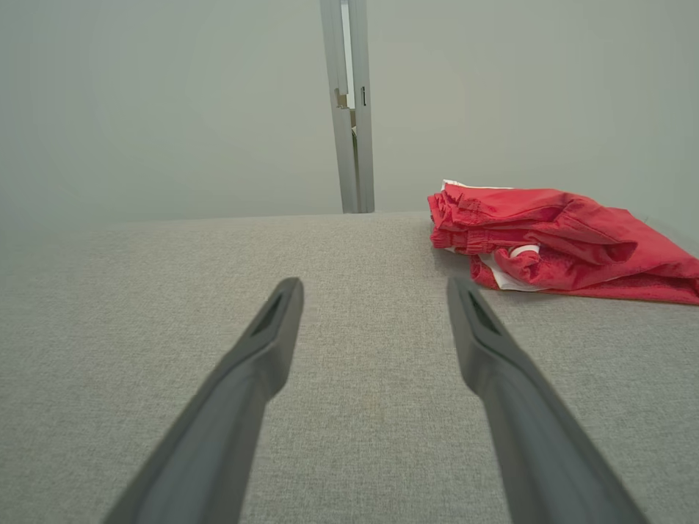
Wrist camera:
Estimate the garment at pixel (x=575, y=238)'s real width, not how big it looks in the image. Reply in plain English. Answer: For the garment at pixel (x=575, y=238), the width is 8.7 cm.
How much does the garment at pixel (x=575, y=238) measure along its longest side? Reply in plain English. Answer: The maximum extent of the garment at pixel (x=575, y=238) is roughly 21.8 cm.
Who's closer to the camera, the garment at pixel (x=575, y=238) or the post at pixel (x=363, y=142)? Reply in plain English. Answer: Between the garment at pixel (x=575, y=238) and the post at pixel (x=363, y=142), the lens is nearest to the garment.
